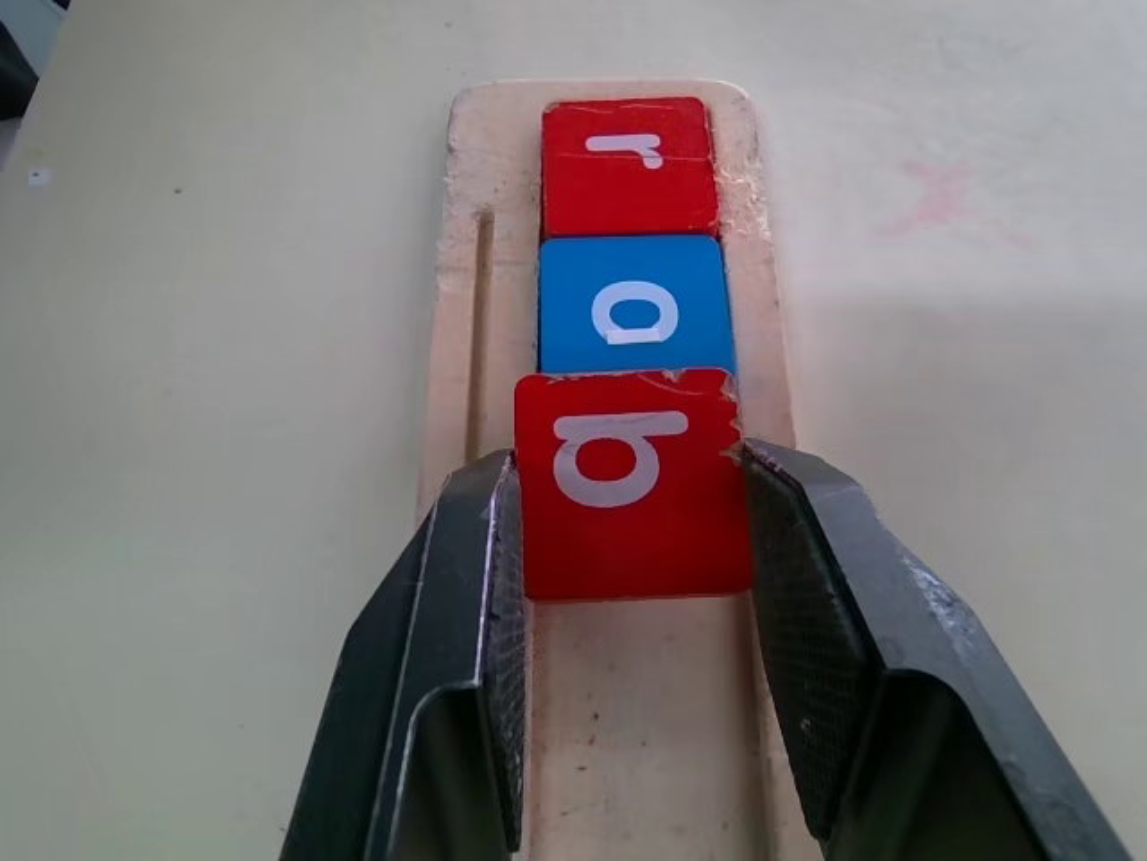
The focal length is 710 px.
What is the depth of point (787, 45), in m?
0.15
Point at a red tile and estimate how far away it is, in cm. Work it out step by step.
Pixel: (635, 512)
Edges: (626, 374), (637, 596)
Size in pixels = √((637 - 626)² + (596 - 374)²) = 222 px
Physical size ≈ 3.1 cm
Depth = focal length · physical size / size in pixels = 710 · 3.1 / 222 = 9.9 cm
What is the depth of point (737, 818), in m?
0.09
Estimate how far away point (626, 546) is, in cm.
9.3
